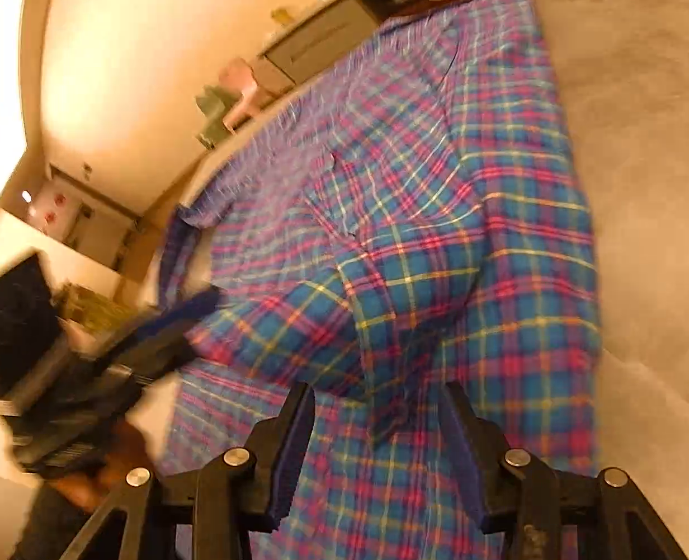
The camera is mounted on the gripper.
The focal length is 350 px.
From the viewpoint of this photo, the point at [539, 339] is 0.129 m away.
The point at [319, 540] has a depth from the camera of 0.161 m.
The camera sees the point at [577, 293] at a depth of 0.130 m.
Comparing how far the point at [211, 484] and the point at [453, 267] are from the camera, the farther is the point at [453, 267].
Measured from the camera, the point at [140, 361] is 0.129 m away.
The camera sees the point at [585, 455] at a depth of 0.095 m.
